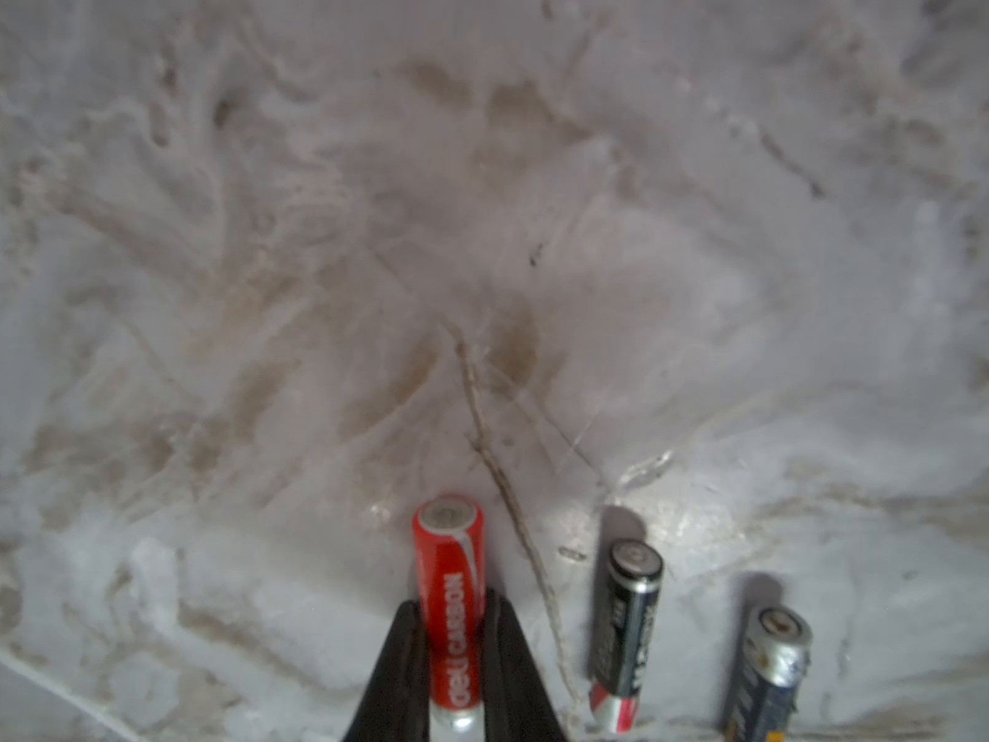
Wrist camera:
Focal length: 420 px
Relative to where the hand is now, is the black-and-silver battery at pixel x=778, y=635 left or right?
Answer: I'd say right.
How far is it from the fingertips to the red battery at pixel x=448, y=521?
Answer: The fingertips are 3.1 centimetres from the red battery at pixel x=448, y=521.
